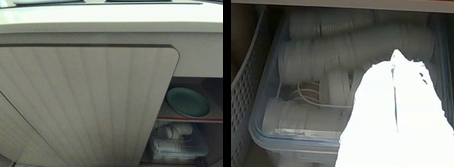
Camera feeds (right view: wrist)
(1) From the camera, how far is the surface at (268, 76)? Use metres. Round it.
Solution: Around 0.60m
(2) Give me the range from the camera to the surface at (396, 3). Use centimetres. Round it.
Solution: Around 39cm
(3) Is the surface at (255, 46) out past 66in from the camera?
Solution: No
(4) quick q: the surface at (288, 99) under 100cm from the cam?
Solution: Yes
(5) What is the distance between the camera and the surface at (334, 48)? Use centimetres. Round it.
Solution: Around 64cm
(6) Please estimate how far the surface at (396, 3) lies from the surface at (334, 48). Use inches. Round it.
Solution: Around 10in
